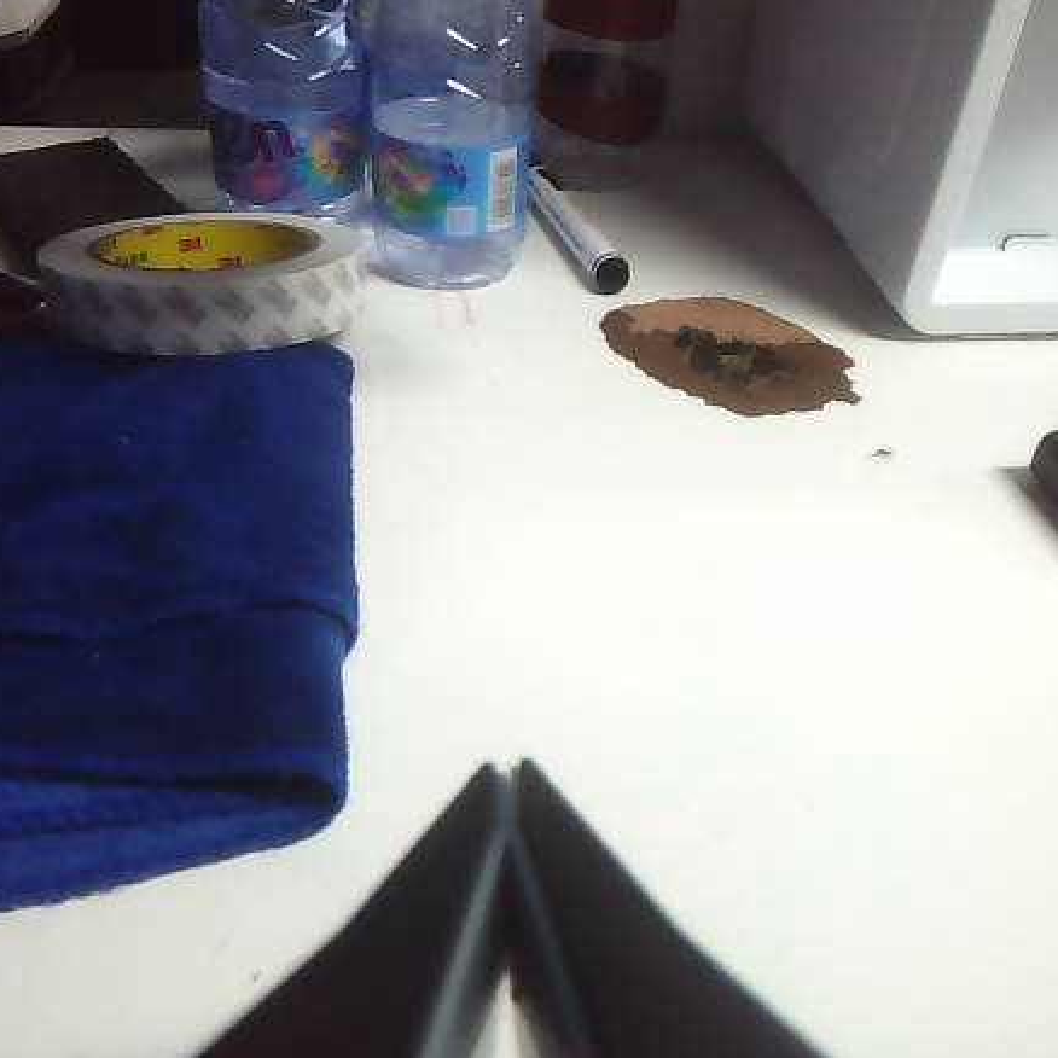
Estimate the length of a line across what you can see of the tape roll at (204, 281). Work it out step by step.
Actual span ≈ 10.7 cm
Edges: (46, 296), (362, 270)
Apparent span = sqrt((362 - 46)^2 + (296 - 270)^2) = 317 px
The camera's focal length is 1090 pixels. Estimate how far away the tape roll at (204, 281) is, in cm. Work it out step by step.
Depth = focal length * actual span / apparent span = 1090 * 10.7 / 317 = 36.8 cm
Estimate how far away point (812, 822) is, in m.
0.261
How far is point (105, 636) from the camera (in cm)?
26.9
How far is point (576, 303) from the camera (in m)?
0.457
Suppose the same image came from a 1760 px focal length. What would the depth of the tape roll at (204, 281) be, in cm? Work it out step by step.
Depth = focal length * actual span / apparent span = 1760 * 10.7 / 317 = 59.4 cm
